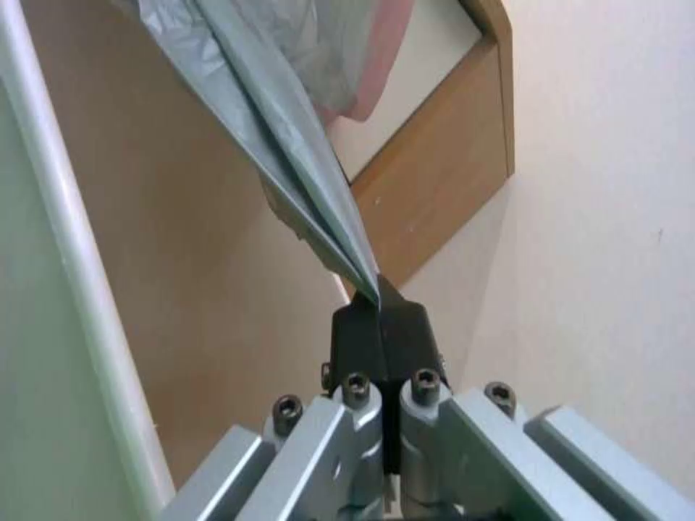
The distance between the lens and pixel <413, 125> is 12 inches.
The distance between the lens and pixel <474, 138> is 16 inches.
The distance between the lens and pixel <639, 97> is 20 inches.
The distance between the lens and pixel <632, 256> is 19 inches.
